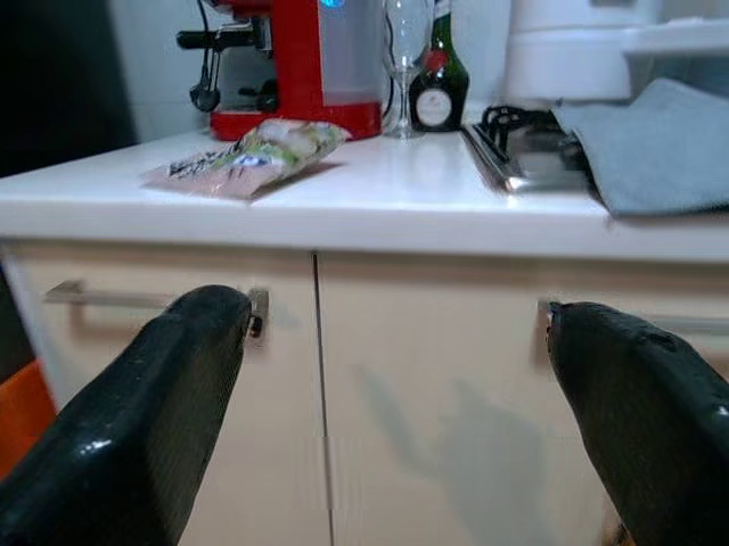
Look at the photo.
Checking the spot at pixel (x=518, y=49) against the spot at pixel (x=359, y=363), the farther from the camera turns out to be the spot at pixel (x=518, y=49).
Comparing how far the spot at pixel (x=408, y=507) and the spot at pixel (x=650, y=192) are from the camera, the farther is the spot at pixel (x=408, y=507).
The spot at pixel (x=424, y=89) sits 0.728 meters from the camera.
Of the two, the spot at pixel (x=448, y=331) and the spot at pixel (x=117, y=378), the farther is the spot at pixel (x=448, y=331).
